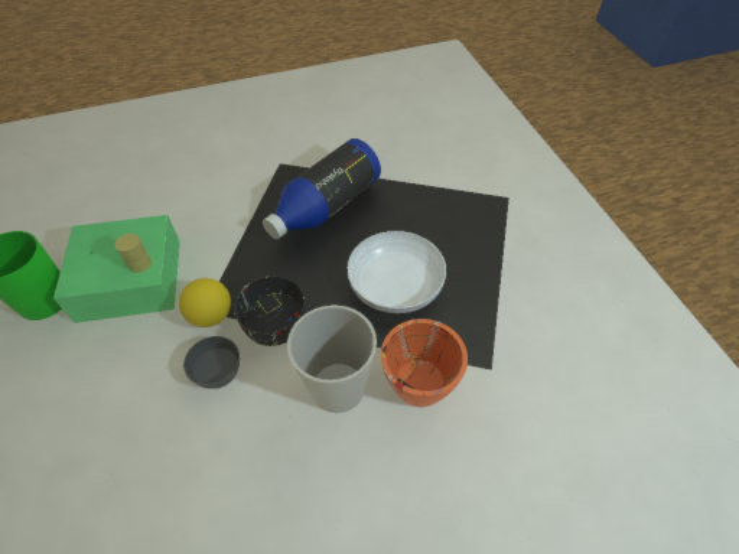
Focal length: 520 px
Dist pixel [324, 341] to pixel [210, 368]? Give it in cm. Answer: 13 cm.
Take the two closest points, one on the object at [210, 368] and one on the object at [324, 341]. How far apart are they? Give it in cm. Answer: 7 cm.
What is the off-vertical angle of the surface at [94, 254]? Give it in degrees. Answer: 90°.
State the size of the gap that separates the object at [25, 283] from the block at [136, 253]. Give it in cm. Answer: 1 cm.
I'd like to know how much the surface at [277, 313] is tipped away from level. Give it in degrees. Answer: 0°.
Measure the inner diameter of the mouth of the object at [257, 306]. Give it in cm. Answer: 8 cm.
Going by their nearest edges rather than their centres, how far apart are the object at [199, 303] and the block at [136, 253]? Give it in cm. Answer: 2 cm.
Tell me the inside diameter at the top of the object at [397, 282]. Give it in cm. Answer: 11 cm.
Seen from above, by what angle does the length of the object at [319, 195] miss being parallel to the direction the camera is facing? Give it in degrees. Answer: 42°.
